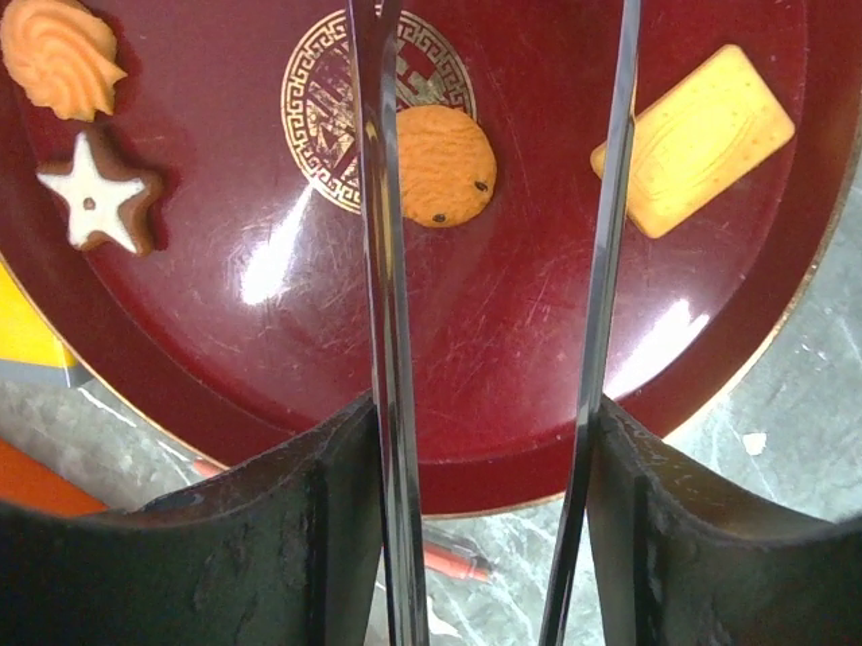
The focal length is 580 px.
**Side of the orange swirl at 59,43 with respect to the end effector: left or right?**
left

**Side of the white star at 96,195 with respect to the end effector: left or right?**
left

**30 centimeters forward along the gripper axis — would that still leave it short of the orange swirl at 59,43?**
nope

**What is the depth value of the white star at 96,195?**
21.4 centimeters

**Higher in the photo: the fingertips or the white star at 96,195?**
the white star at 96,195

